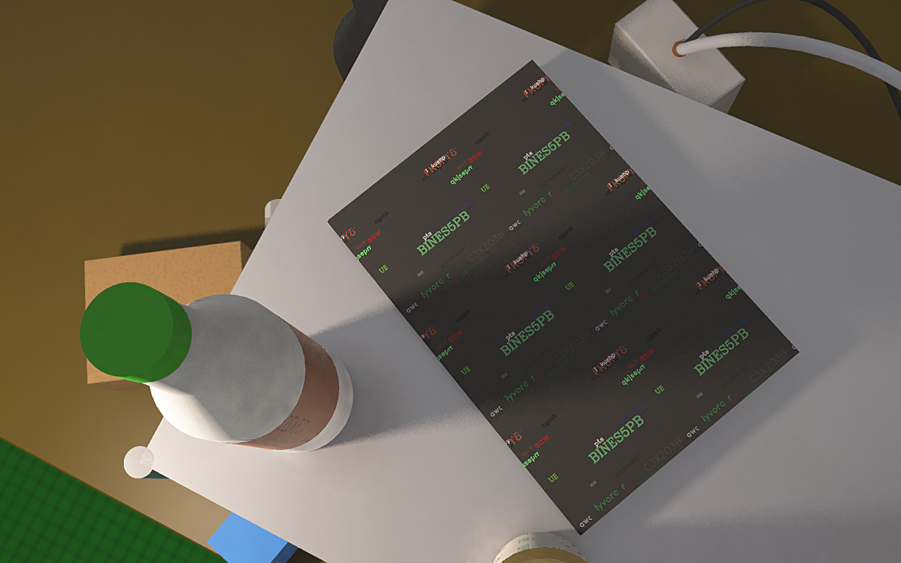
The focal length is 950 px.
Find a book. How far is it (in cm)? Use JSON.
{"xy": [561, 294], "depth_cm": 51.1}
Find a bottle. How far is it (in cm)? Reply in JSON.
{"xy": [220, 367], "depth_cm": 34.2}
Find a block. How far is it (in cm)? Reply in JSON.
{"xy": [249, 542], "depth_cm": 83.8}
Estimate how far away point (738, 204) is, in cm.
52.5
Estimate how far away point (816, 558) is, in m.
0.483
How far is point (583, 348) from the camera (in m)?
0.504
